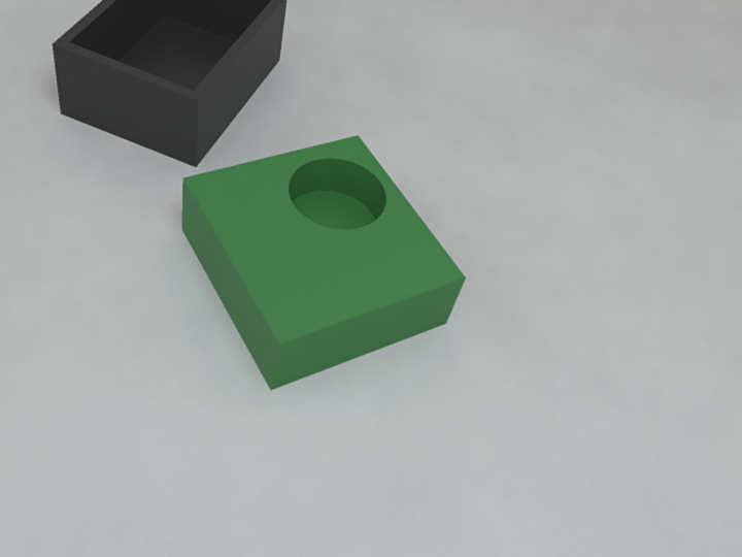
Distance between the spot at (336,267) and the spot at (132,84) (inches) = 5
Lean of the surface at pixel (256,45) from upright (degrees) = 0
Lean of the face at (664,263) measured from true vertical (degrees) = 90
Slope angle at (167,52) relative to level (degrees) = 0
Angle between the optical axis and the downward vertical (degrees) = 41
